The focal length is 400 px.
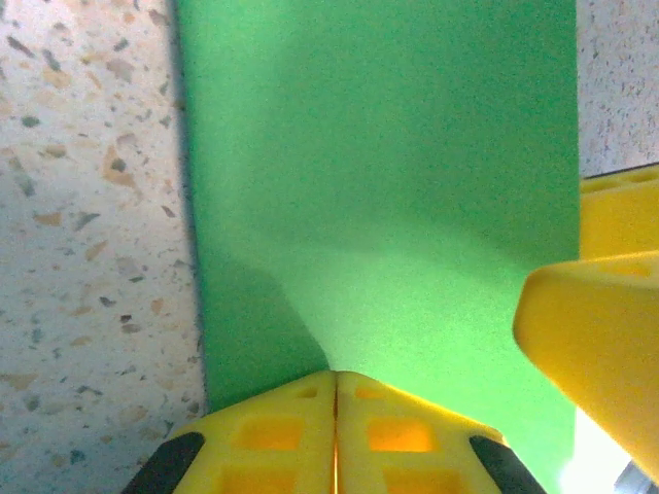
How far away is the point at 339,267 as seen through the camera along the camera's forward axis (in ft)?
0.284

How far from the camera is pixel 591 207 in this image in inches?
4.04

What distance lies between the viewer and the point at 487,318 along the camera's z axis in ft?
0.377

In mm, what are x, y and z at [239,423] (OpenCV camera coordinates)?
(-16, 31, 69)

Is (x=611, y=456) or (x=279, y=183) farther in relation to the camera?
(x=611, y=456)

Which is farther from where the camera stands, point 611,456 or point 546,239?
point 611,456

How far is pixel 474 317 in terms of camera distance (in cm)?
11.2

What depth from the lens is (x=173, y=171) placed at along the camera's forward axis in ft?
0.217

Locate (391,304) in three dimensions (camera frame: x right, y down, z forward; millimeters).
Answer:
(15, 14, 96)

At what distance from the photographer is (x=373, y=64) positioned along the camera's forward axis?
0.083 m

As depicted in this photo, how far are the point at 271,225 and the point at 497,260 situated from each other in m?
0.069

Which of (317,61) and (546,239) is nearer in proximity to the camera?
(317,61)

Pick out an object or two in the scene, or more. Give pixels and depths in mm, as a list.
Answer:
- paper (381, 175): 89 mm

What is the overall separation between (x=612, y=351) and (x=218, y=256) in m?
0.063

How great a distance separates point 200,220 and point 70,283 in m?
0.022

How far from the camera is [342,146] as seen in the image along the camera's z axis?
0.269 ft

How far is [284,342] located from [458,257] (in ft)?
0.170

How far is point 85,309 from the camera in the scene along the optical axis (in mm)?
62
